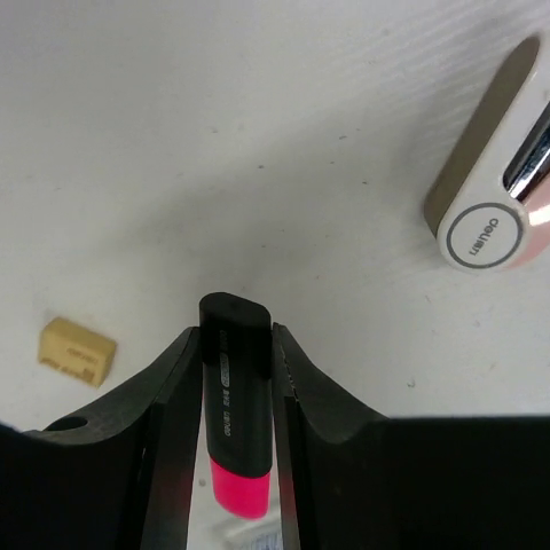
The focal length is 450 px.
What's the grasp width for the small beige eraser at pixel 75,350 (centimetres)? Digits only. 2.3
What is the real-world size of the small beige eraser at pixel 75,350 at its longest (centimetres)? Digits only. 3.5
